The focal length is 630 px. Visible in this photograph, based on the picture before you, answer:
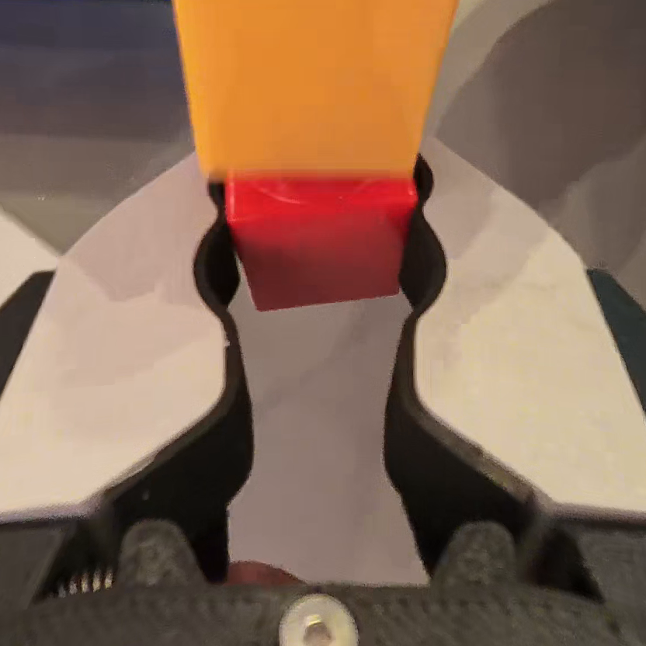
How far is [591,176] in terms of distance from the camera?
1.059 ft

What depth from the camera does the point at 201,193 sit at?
0.106 meters

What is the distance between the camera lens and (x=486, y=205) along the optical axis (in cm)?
10.3

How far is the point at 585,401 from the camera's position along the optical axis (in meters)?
0.076

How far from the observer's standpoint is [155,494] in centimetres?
7.0

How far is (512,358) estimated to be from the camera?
8.0cm

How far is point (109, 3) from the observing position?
0.336 metres

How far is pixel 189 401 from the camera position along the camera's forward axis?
75 millimetres

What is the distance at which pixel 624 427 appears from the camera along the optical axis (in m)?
0.073
